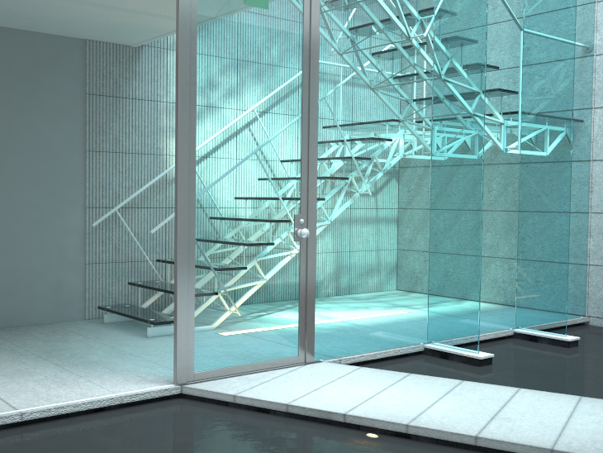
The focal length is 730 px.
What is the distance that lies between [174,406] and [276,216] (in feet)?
3.59

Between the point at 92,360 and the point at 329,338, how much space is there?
1.30 m

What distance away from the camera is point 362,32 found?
13.6 ft

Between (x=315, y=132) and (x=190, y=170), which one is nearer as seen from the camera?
(x=190, y=170)

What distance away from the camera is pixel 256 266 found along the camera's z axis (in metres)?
3.72

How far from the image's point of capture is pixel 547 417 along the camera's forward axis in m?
3.06

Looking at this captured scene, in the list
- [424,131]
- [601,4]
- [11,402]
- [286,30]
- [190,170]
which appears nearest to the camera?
[11,402]

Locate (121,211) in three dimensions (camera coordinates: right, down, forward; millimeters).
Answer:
(-1329, -113, 5359)

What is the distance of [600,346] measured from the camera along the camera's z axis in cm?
492

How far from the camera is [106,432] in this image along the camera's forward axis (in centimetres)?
290

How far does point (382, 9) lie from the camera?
13.9 ft

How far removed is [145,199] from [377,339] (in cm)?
217

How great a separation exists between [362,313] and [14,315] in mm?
2388

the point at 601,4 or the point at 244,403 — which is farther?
the point at 601,4

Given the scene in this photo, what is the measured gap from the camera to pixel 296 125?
12.7 ft

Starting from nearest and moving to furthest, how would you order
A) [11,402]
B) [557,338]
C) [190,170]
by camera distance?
[11,402]
[190,170]
[557,338]

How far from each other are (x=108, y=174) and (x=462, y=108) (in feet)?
8.33

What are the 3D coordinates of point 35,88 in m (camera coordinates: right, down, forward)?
(-1.81, -0.94, 4.91)

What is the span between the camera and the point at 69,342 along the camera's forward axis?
14.4 ft

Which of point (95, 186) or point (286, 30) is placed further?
point (95, 186)

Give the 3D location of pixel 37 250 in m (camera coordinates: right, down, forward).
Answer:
(-1.82, 0.16, 4.96)

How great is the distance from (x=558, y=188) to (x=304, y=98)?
204 centimetres

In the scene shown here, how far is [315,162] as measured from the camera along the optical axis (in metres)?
3.94
